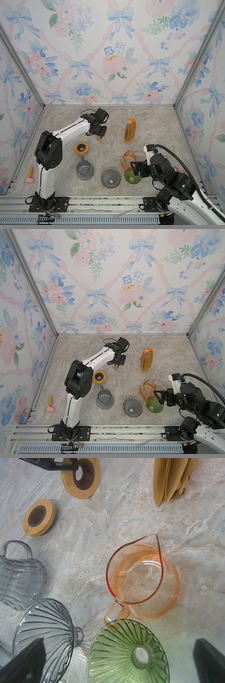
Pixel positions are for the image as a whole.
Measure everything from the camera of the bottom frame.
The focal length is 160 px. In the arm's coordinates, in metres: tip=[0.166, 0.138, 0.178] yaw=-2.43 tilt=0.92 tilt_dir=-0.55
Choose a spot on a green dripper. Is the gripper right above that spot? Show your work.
Green dripper: at (127, 660)
Where the gripper would land: (150, 636)
Error right in the picture ≈ -0.047 m
Error up in the picture ≈ -0.031 m
Picture right, in the arm's axes = (cos(yaw), sin(yaw)) = (cos(-2.43), sin(-2.43)) = (-0.757, -0.653)
Picture up, in the arm's axes = (-sin(yaw), cos(yaw)) = (0.653, -0.757)
Move = error right × picture right + error up × picture up = -0.047 × (-0.757, -0.653) + (-0.031) × (0.653, -0.757) = (0.015, 0.054) m
Target = tip + move = (0.166, 0.138) + (0.015, 0.054) = (0.181, 0.192) m
Length of the move = √(0.015² + 0.054²) = 0.056 m
Lined up (within 0.02 m)? 0.056 ≥ 0.02, so no
